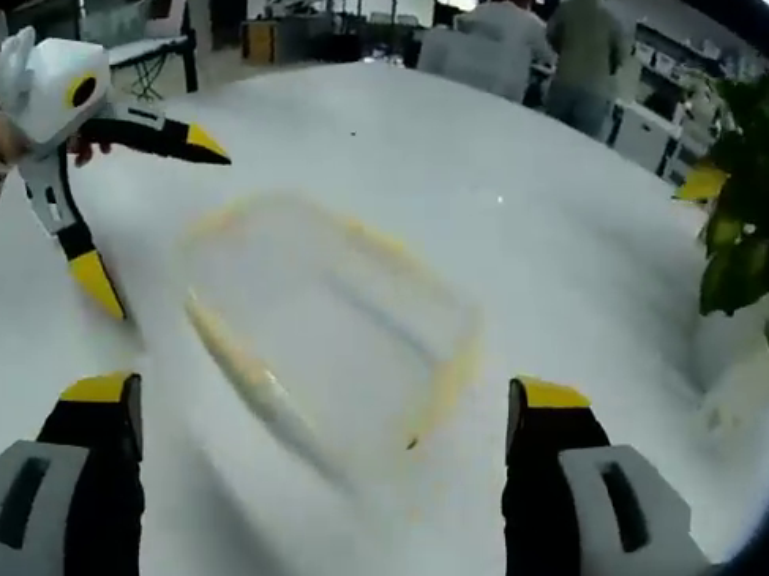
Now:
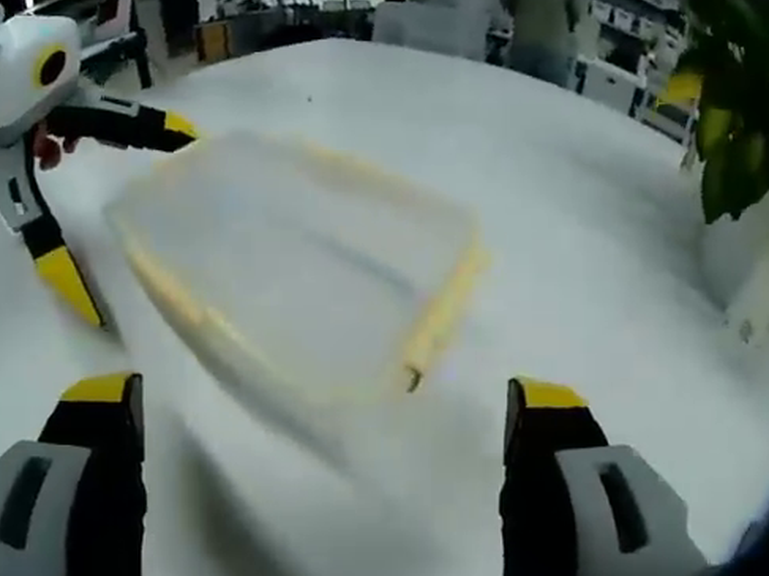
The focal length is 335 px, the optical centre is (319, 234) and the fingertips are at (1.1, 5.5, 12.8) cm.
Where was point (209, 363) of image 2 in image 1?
[245, 395]
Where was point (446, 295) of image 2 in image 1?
[450, 374]
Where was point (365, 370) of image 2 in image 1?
[379, 423]
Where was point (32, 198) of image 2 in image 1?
[67, 206]
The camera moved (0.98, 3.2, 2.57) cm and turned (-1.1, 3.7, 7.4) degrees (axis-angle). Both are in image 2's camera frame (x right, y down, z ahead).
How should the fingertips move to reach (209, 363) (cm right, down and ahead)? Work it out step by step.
Same point in image 1: (245, 395)
Lens distortion: too large to triangulate
Depth ≈ 15.9 cm
Right of the camera ≈ -5.7 cm
Down from the camera ≈ 6.8 cm
From the fingertips = (right, down, depth) - fingertips = (-5.7, 6.8, 15.9) - (1.1, 5.5, 12.8) = (-6.8, 1.3, 3.1) cm
Between the fingers? no
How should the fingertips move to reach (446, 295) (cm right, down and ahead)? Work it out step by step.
Same point in image 1: (450, 374)
Lens distortion: too large to triangulate
Depth ≈ 18.5 cm
Right of the camera ≈ 7.5 cm
Down from the camera ≈ 3.6 cm
From the fingertips = (right, down, depth) - fingertips = (7.5, 3.6, 18.5) - (1.1, 5.5, 12.8) = (6.4, -1.9, 5.7) cm
Between the fingers? no
